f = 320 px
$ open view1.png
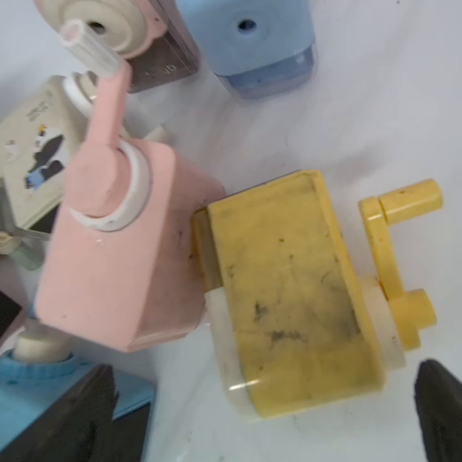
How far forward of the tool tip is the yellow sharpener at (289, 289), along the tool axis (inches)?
~1.1 in
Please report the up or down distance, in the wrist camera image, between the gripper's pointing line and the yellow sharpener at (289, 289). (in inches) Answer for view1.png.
up 0.4 in
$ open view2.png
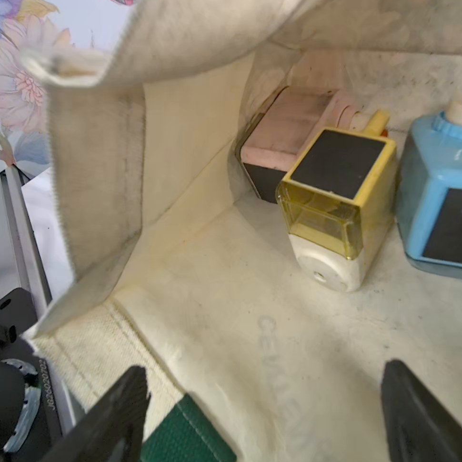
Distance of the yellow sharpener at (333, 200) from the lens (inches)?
~6.5 in
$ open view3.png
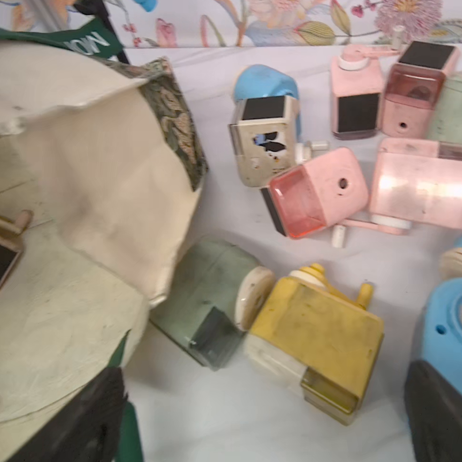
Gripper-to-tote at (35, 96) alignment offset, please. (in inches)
left 4.9 in; up 2.3 in
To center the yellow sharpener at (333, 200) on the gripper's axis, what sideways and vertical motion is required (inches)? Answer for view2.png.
right 1.5 in; up 0.6 in
